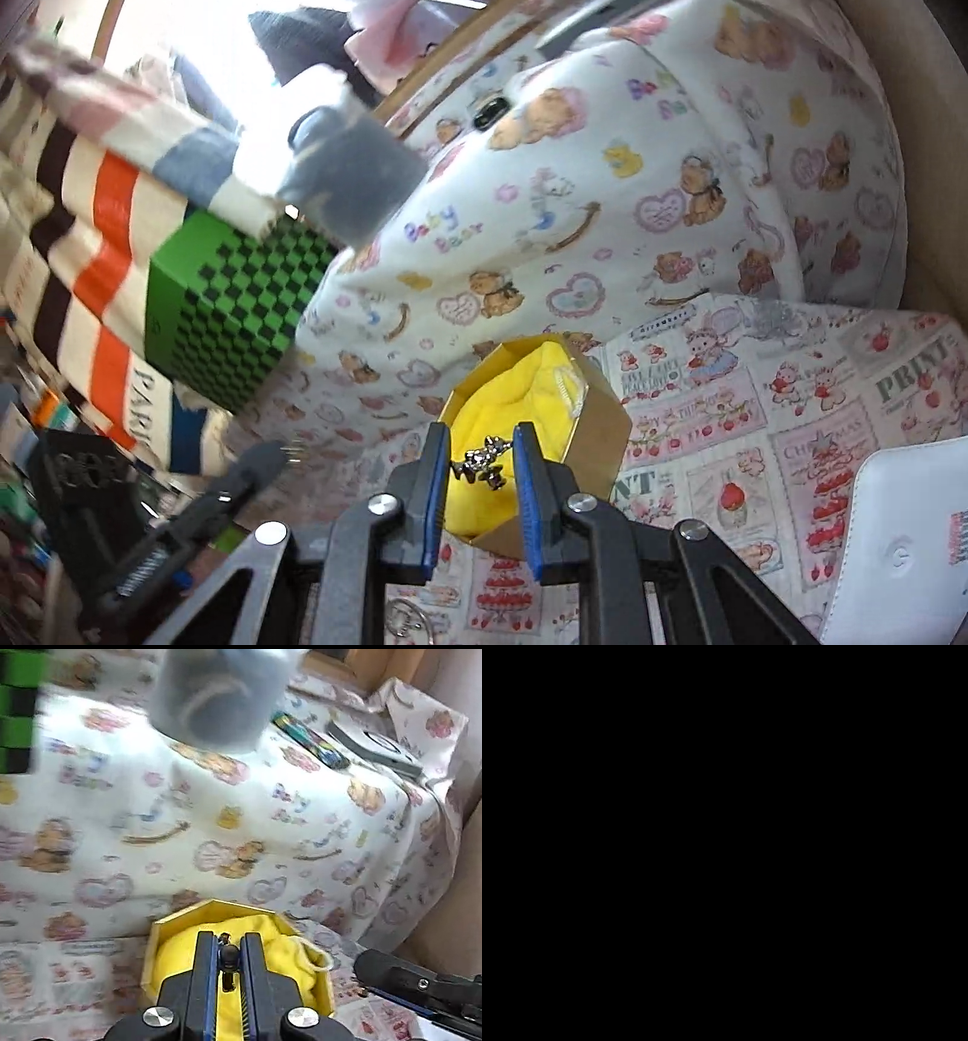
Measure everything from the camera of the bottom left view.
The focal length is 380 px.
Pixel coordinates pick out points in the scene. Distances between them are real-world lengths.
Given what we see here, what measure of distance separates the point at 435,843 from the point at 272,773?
251mm

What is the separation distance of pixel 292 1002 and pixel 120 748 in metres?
0.145

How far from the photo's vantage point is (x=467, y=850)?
0.360 m

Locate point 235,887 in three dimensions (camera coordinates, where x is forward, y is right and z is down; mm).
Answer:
(283, -4, 31)

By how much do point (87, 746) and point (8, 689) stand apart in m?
0.062

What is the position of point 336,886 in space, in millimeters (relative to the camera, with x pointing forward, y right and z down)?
(340, 88, 38)

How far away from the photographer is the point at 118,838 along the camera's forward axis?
0.679ft

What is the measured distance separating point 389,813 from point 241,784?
0.496 feet

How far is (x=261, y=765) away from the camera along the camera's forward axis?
0.226 metres

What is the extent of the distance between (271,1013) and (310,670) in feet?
1.140

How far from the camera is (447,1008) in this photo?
0.142 meters

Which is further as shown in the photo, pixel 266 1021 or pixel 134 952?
pixel 134 952

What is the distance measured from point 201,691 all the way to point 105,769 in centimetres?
6.8

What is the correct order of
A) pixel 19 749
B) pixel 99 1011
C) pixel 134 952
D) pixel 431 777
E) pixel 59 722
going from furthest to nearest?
pixel 431 777
pixel 134 952
pixel 99 1011
pixel 59 722
pixel 19 749

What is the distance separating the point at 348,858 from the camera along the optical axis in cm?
31.0

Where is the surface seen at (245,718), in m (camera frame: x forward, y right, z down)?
(0.213, 0.003, -0.074)

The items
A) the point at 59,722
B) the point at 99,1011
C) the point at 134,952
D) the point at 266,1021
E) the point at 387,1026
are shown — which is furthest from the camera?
the point at 387,1026

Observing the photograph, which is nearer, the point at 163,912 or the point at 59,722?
the point at 59,722

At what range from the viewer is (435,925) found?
15.42 inches

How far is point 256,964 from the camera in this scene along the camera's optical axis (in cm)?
10.3

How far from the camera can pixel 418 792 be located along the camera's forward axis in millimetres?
315

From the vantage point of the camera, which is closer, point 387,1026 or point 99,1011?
point 99,1011

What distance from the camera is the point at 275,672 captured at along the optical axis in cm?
19.8
